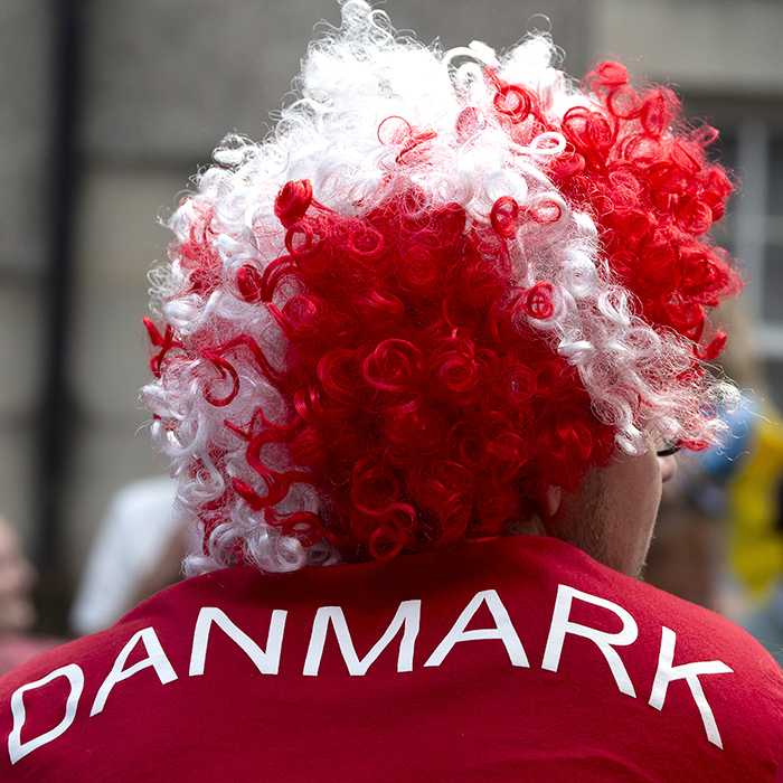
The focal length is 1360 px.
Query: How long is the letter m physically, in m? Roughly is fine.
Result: 0.06 metres
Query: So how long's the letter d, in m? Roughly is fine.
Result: 0.06 metres
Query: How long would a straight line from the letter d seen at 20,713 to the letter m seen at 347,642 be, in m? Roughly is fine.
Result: 0.20 metres
